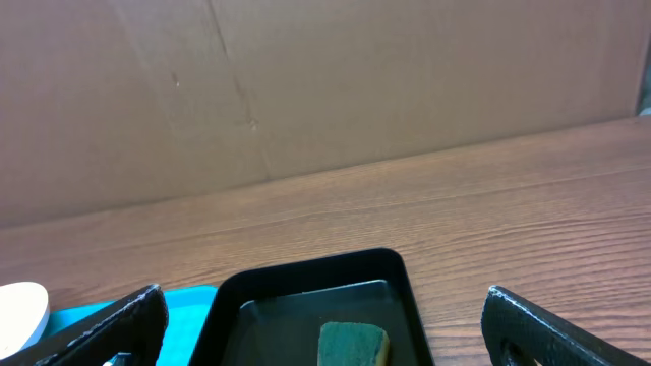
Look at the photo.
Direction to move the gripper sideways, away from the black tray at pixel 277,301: right.
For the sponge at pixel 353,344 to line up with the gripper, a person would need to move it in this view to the left.
